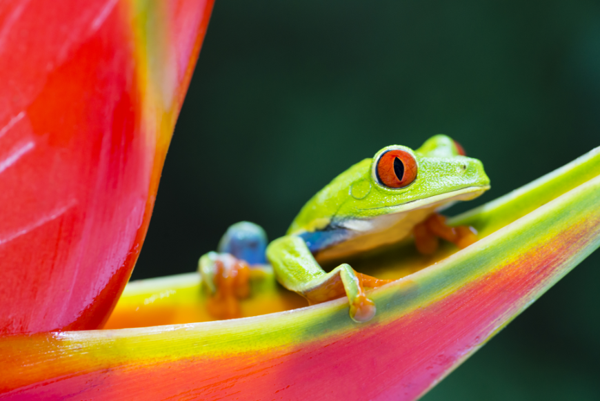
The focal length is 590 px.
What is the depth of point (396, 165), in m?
0.10
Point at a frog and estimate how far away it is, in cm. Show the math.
Pixel: (352, 226)
Edges: (209, 292), (482, 165)
Span in pixels = sqrt((482 - 209)^2 + (292 - 165)^2) = 301 px
Physical span ≈ 5.2 cm
Distance from the camera = focal length * physical span / span in pixels = 590 * 5.2 / 301 = 10.2 cm
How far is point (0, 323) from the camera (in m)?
0.07
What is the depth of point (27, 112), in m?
0.07
